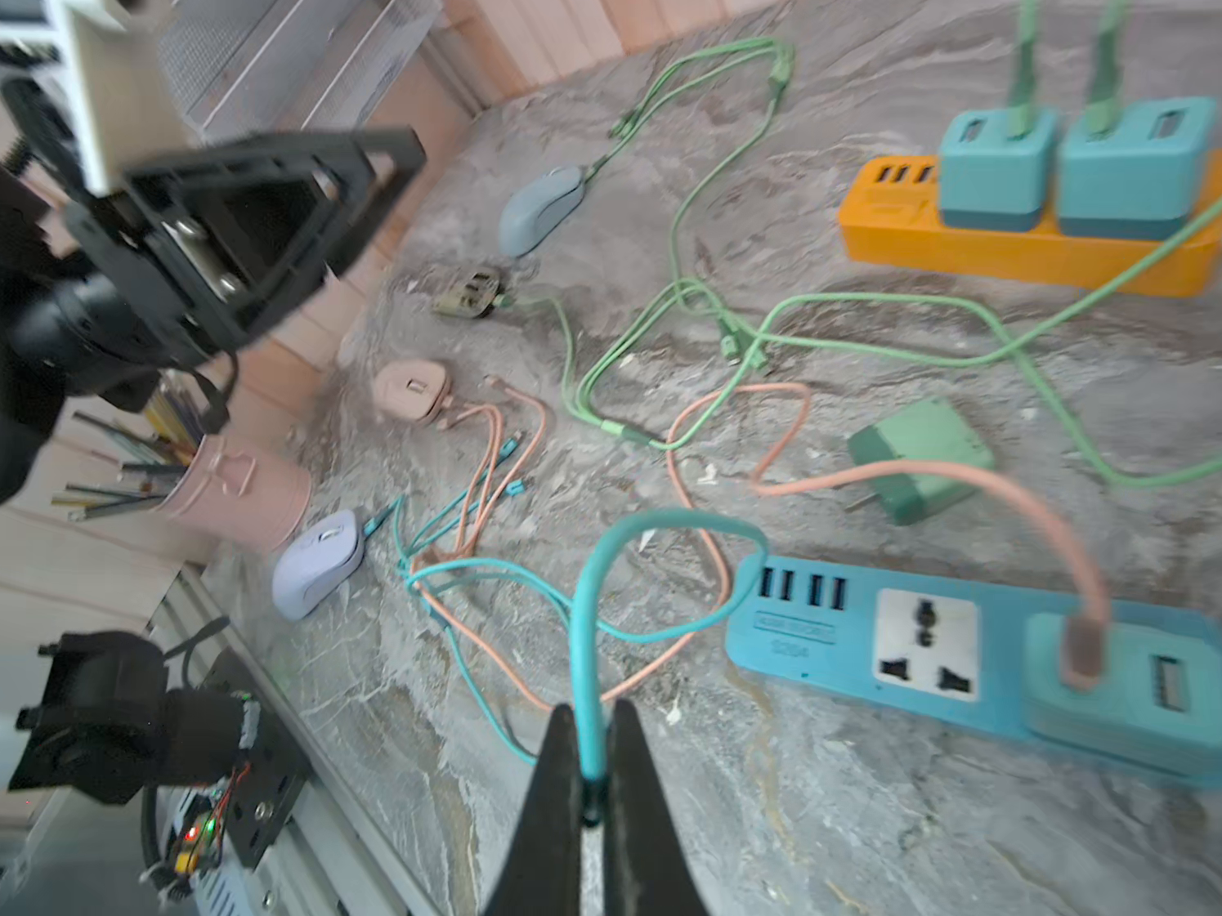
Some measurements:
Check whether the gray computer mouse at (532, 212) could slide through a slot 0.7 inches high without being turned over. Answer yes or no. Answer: no
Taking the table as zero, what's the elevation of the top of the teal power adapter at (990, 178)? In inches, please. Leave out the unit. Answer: 3
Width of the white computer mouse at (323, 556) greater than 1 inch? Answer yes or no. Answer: yes
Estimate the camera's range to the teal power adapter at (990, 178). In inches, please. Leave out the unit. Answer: 10
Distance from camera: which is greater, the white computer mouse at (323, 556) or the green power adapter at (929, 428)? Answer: white computer mouse
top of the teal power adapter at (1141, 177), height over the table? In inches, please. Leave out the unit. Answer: 3
